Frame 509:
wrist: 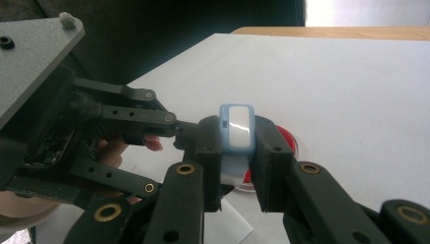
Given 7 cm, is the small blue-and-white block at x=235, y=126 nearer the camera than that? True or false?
False.
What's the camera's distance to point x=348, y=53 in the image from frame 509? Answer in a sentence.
I'd say 32.5 cm.
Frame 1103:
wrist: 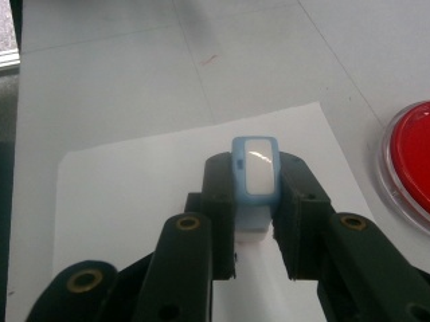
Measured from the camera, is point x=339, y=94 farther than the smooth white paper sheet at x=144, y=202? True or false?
True.
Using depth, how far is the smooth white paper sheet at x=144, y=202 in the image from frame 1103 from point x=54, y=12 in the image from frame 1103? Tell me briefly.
Around 16.6 cm.
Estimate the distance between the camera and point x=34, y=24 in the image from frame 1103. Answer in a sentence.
That's 20.6 cm.
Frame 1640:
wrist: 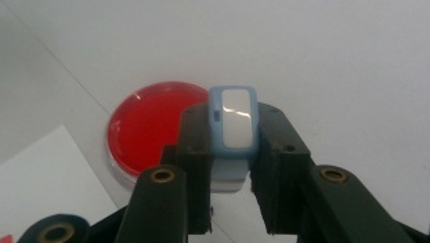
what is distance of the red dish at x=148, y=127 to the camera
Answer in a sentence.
I'd say 19.2 cm.
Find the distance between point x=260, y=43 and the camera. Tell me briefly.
25.6 cm, roughly.
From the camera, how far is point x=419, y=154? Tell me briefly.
About 18.8 cm.
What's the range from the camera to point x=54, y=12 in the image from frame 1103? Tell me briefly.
21.2 cm, roughly.
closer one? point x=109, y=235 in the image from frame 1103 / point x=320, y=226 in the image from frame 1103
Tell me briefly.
Closer: point x=320, y=226 in the image from frame 1103
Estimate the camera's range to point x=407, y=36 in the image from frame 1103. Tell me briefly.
Close to 19.9 cm.
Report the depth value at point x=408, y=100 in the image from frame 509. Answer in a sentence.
It's 22.0 cm away.
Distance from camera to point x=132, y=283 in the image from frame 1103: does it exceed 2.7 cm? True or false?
True.
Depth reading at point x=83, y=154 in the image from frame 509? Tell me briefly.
12.5 cm, roughly.
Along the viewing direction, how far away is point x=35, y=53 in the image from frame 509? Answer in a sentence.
That's 8.2 cm.
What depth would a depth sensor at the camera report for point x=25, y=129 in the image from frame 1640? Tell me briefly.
About 21.0 cm from the camera.
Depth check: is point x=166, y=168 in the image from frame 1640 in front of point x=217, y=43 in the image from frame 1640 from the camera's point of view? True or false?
True.
